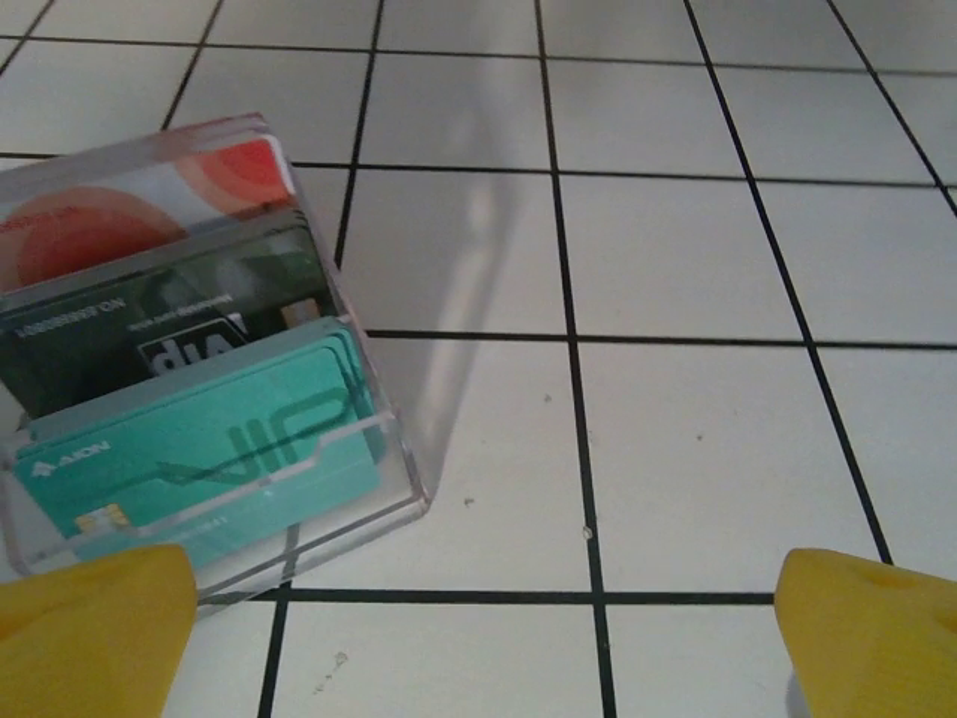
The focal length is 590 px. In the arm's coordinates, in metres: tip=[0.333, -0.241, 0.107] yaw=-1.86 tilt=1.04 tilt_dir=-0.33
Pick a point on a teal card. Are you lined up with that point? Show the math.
Teal card: pixel (210, 442)
Spot straight below the gripper: (457, 658)
Error right in the picture ≈ -0.073 m
Error up in the picture ≈ 0.049 m
Picture right, in the arm's axes = (cos(yaw), sin(yaw)) = (cos(-1.86), sin(-1.86)) = (-0.285, -0.958)
Picture up, in the arm's axes = (-sin(yaw), cos(yaw)) = (0.958, -0.285)
Move = error right × picture right + error up × picture up = -0.073 × (-0.285, -0.958) + 0.049 × (0.958, -0.285) = (0.068, 0.056) m
Target = tip + move = (0.333, -0.241) + (0.068, 0.056) = (0.401, -0.185) m
Length of the move = √(0.068² + 0.056²) = 0.088 m
Lined up (within 0.02 m)? 0.088 ≥ 0.02, so no
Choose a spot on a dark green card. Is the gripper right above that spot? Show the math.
Dark green card: pixel (150, 322)
Spot straight below the gripper: (457, 658)
Error right in the picture ≈ -0.094 m
Error up in the picture ≈ 0.081 m
Picture right, in the arm's axes = (cos(yaw), sin(yaw)) = (cos(-1.86), sin(-1.86)) = (-0.285, -0.958)
Picture up, in the arm's axes = (-sin(yaw), cos(yaw)) = (0.958, -0.285)
Move = error right × picture right + error up × picture up = -0.094 × (-0.285, -0.958) + 0.081 × (0.958, -0.285) = (0.104, 0.067) m
Target = tip + move = (0.333, -0.241) + (0.104, 0.067) = (0.437, -0.174) m
Length of the move = √(0.104² + 0.067²) = 0.124 m
Lined up (within 0.02 m)? 0.124 ≥ 0.02, so no
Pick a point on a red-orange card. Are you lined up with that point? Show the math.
Red-orange card: pixel (150, 202)
Spot straight below the gripper: (457, 658)
Error right in the picture ≈ -0.096 m
Error up in the picture ≈ 0.110 m
Picture right, in the arm's axes = (cos(yaw), sin(yaw)) = (cos(-1.86), sin(-1.86)) = (-0.285, -0.958)
Picture up, in the arm's axes = (-sin(yaw), cos(yaw)) = (0.958, -0.285)
Move = error right × picture right + error up × picture up = -0.096 × (-0.285, -0.958) + 0.110 × (0.958, -0.285) = (0.133, 0.061) m
Target = tip + move = (0.333, -0.241) + (0.133, 0.061) = (0.466, -0.180) m
Length of the move = √(0.133² + 0.061²) = 0.146 m
Lined up (within 0.02 m)? 0.146 ≥ 0.02, so no
